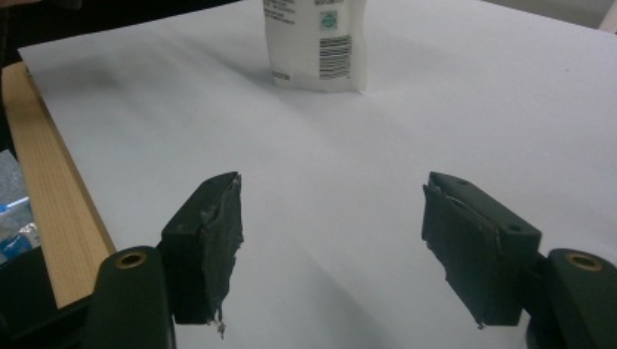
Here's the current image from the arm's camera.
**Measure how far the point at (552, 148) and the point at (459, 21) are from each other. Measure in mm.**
222 millimeters

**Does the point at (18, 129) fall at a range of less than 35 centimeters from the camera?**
yep

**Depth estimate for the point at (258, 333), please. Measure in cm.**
13.2 centimeters

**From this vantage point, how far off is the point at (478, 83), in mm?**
275 millimeters

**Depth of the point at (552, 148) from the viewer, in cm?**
21.6 centimeters

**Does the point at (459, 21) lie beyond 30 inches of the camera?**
nope

